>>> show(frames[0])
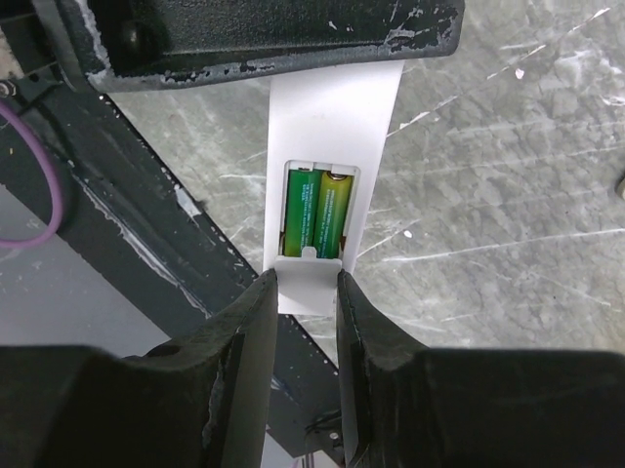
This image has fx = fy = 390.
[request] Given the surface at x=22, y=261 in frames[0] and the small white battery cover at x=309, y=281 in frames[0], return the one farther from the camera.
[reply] The surface at x=22, y=261 in frames[0].
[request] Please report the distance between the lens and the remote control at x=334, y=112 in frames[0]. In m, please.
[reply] 0.119 m.
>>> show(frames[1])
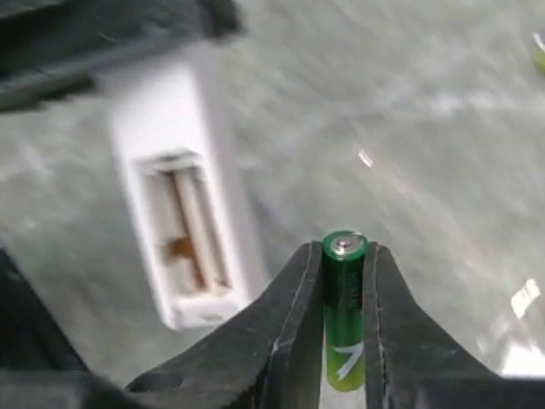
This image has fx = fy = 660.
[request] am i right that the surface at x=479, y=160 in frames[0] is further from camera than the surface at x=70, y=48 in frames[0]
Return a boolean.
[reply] True
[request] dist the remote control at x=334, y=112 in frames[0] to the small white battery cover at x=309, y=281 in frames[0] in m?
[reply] 0.070 m.
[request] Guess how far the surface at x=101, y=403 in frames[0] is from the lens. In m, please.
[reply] 0.036 m.
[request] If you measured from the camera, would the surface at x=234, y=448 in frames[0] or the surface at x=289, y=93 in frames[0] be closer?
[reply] The surface at x=234, y=448 in frames[0].
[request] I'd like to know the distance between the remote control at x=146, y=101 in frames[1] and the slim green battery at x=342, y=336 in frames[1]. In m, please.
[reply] 0.110 m.
